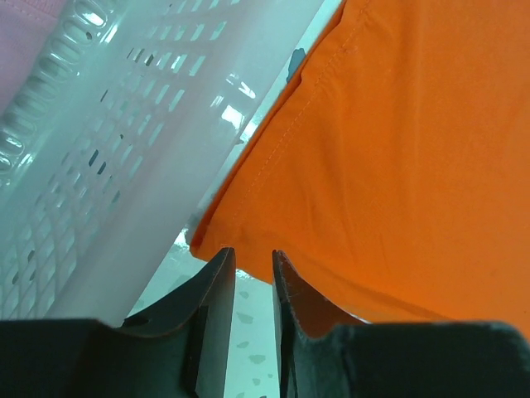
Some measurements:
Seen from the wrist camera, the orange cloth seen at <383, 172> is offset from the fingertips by 8.9 cm right.
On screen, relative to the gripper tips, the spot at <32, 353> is lower.
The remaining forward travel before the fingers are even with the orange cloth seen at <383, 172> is 8.7 cm.
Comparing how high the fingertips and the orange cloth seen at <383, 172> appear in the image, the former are lower.
